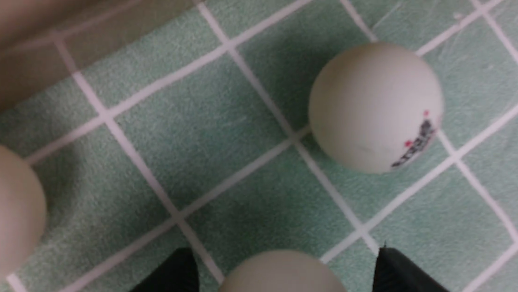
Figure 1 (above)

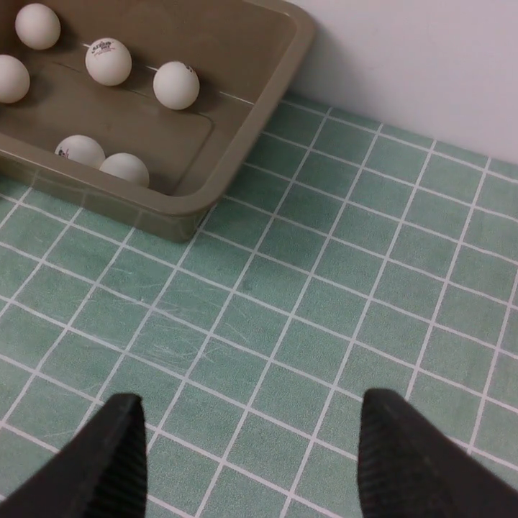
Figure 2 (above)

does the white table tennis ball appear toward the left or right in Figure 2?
left
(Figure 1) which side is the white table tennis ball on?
right
